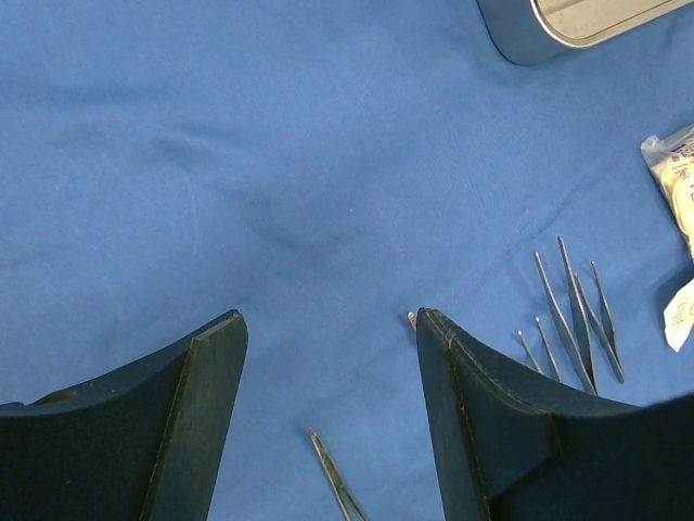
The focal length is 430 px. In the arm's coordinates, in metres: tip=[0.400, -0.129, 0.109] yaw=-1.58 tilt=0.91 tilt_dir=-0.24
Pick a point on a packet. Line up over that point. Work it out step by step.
Packet: at (668, 156)
Going straight down, the gripper lands at: (293, 300)
Error right in the image: about 0.257 m
Error up in the image: about 0.092 m
Image right, in the arm's axes = (cos(yaw), sin(yaw)) = (cos(-1.58), sin(-1.58)) = (-0.009, -1.000)
Image up, in the arm's axes = (-sin(yaw), cos(yaw)) = (1.000, -0.009)
Move = error right * image right + error up * image up = 0.257 * (-0.009, -1.000) + 0.092 * (1.000, -0.009) = (0.090, -0.258) m
Goal = tip + move = (0.400, -0.129) + (0.090, -0.258) = (0.490, -0.387) m
Length of the move = sqrt(0.090^2 + (-0.258)^2) = 0.273 m
Lined up to begin with (within 0.02 m)? 0.273 >= 0.02, so no
